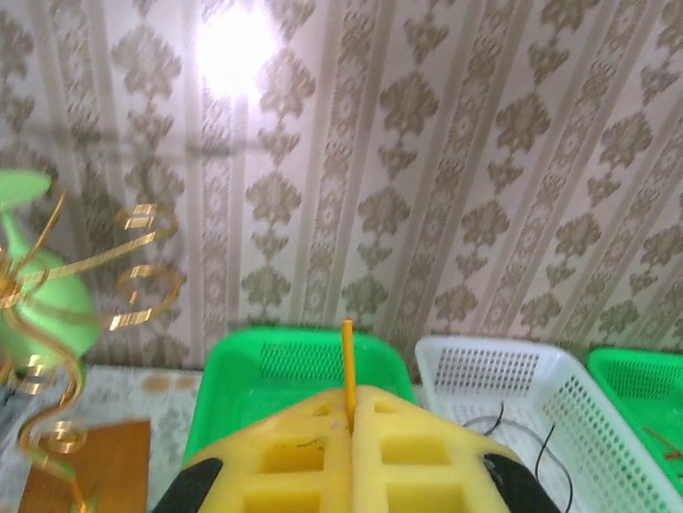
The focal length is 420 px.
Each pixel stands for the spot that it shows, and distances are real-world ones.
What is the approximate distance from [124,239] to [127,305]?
0.106 metres

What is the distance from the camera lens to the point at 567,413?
2.023 ft

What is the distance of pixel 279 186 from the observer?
0.510 metres

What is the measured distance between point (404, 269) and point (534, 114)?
0.830 feet

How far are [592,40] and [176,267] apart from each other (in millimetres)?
567

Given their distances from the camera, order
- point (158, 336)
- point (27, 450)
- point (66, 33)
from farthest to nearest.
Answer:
point (158, 336), point (66, 33), point (27, 450)

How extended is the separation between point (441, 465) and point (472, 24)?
1.560ft

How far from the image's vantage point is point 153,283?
568 millimetres

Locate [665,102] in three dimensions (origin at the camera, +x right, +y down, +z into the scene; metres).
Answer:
(0.382, -0.185, 0.491)

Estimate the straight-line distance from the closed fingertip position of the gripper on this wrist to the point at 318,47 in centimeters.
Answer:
42.4

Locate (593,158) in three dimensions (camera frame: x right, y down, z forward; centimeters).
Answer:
(31.5, -12.5, 52.2)

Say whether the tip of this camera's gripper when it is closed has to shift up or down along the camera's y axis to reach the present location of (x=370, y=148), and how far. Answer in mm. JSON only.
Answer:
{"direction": "up", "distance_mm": 164}

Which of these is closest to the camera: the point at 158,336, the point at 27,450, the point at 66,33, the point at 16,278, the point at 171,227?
the point at 16,278

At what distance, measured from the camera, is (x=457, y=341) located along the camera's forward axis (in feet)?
2.086

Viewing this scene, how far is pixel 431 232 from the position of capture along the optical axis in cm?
56.1

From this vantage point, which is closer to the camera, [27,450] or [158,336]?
[27,450]

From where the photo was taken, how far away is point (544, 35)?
1.453 ft

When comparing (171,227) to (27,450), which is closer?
(27,450)

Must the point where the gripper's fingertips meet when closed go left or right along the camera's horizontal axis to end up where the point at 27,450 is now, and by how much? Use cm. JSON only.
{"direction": "left", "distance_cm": 28.0}

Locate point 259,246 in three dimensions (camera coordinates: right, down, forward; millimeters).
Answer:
(-113, -14, 551)

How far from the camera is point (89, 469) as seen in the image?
1.534ft

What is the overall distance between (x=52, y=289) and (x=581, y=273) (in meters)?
0.663

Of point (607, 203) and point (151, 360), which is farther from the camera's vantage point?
point (151, 360)

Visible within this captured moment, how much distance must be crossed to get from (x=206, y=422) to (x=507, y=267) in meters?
0.447

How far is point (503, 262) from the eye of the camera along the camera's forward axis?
0.595 metres

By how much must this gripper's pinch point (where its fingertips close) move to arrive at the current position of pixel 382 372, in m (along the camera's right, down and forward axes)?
(0.052, 0.130, 0.501)

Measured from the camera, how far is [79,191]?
19.42 inches
